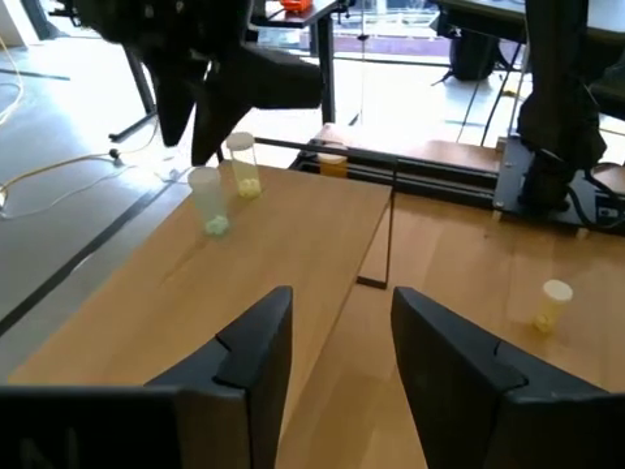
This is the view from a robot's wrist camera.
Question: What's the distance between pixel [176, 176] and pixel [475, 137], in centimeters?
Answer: 160.0cm

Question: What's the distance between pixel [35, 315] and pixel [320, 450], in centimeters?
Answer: 152.3cm

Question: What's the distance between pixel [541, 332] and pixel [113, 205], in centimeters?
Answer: 195.5cm

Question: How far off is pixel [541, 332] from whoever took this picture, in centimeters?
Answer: 45.7cm

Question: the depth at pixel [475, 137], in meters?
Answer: 2.290m

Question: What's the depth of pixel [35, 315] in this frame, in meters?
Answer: 1.503m

